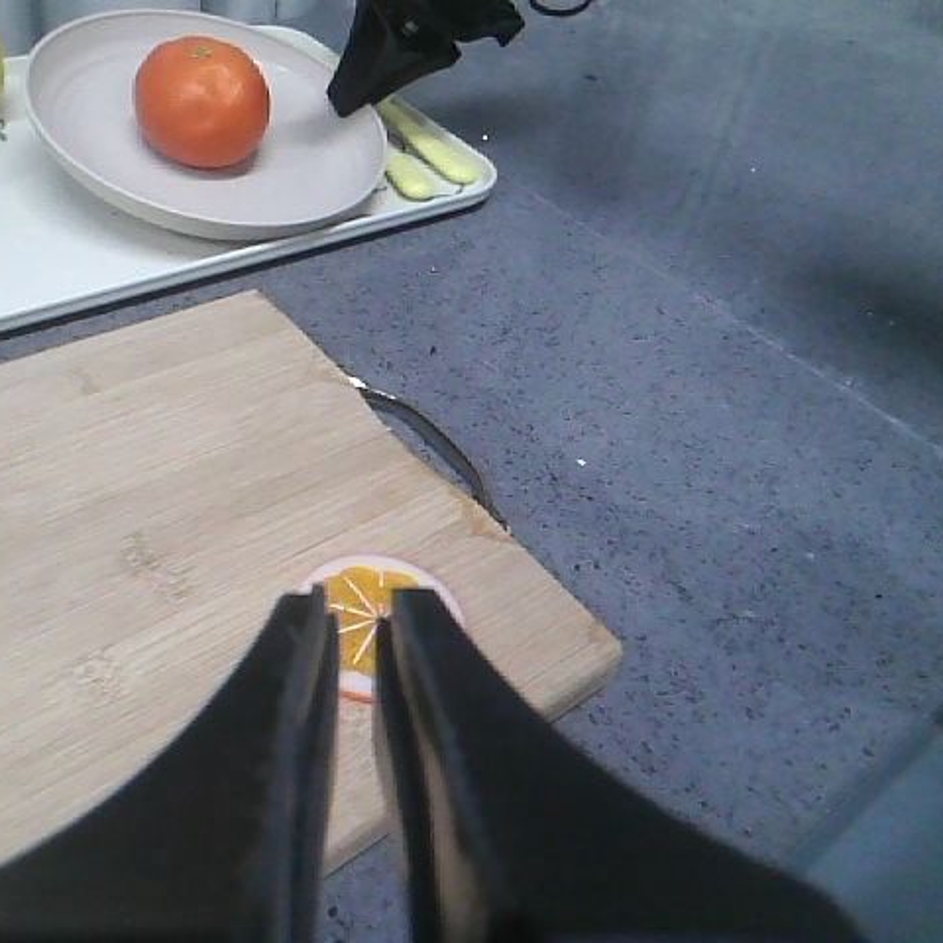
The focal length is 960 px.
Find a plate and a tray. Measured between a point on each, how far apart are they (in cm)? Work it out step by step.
Plate: at (319, 166), depth ≈ 57.0 cm
Tray: at (16, 250), depth ≈ 48.2 cm
Offset in the image plane ≈ 16.1 cm
Depth offset = 57.0 - 48.2 = 8.8 cm
Straight-line distance = √(offset in the image plane² + depth offset²) = √(16.1² + 8.8²) = 18.3 cm
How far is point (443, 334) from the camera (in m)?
0.469
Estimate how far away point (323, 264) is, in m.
0.506
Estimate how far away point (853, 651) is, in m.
0.349
